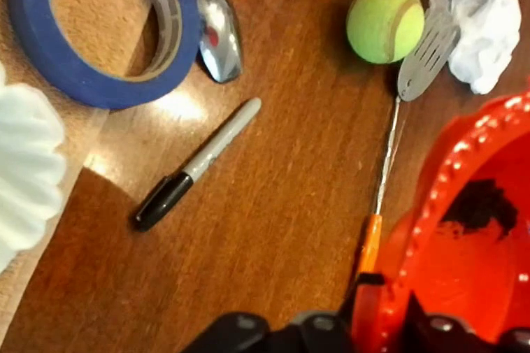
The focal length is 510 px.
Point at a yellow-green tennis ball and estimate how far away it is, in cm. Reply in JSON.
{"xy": [387, 19], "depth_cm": 41.5}
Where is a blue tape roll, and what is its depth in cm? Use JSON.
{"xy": [101, 90], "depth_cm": 29.7}
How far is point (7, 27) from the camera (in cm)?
28.2
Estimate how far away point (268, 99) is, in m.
0.41
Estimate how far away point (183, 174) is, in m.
0.35
